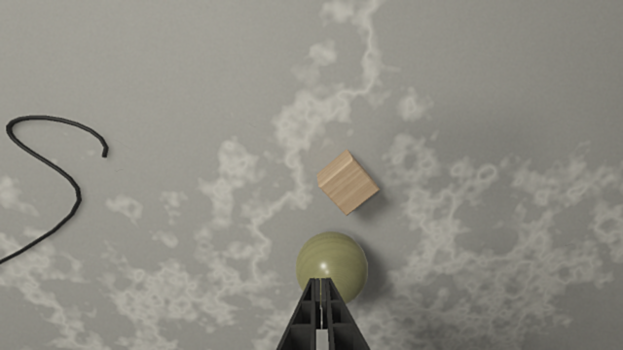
my fingertips and the ball: how far apart? (Unit: inches) Answer in JSON. -> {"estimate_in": 2.0}
my fingertips and the cube: how far apart? (Unit: inches) Answer in JSON. -> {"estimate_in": 3.0}
my fingertips and the point at column 424, row 108: how far apart? (Unit: inches) Answer in JSON. -> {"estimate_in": 5.7}
my fingertips and the point at column 618, row 285: how far apart? (Unit: inches) Answer in JSON. -> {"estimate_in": 11.5}
my fingertips and the point at column 72, row 89: how far apart? (Unit: inches) Answer in JSON. -> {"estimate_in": 8.2}
